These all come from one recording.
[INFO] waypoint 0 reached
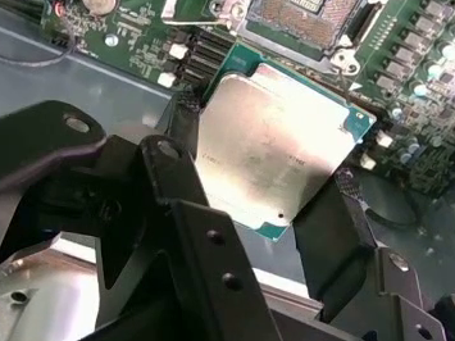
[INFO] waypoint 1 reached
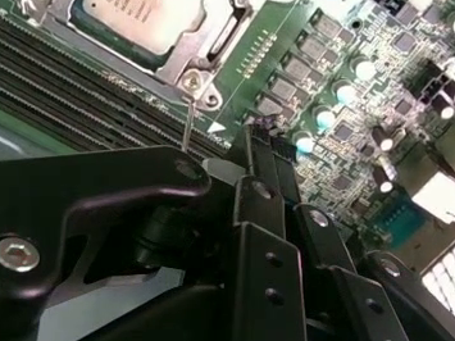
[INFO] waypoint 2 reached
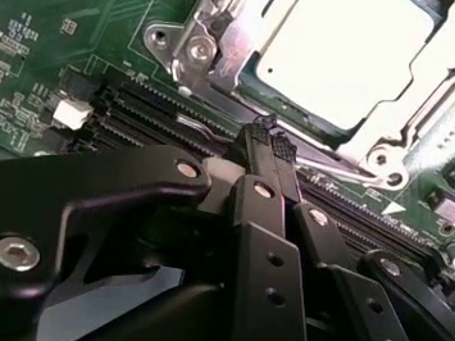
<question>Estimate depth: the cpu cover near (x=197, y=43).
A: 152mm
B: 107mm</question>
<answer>A</answer>
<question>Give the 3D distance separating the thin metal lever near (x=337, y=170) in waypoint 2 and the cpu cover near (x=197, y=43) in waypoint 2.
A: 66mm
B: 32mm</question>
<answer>A</answer>
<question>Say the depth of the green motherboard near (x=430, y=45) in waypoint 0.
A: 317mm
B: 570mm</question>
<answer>A</answer>
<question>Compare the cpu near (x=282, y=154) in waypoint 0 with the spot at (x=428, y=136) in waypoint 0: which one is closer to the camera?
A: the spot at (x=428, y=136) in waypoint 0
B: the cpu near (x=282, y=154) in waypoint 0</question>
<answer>B</answer>
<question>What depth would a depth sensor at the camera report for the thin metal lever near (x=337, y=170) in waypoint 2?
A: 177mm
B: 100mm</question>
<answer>A</answer>
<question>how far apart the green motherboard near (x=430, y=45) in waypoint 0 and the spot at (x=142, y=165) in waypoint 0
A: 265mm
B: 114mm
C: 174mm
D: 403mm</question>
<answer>A</answer>
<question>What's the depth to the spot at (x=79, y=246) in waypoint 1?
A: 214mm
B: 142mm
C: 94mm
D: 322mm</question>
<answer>C</answer>
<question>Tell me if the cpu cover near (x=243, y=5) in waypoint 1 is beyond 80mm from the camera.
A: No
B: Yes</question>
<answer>B</answer>
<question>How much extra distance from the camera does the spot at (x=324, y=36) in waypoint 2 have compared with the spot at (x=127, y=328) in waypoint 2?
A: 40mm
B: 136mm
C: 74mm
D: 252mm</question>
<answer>C</answer>
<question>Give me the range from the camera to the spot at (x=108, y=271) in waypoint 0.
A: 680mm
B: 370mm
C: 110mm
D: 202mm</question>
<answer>C</answer>
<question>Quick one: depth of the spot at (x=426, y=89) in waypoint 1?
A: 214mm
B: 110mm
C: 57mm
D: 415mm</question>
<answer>A</answer>
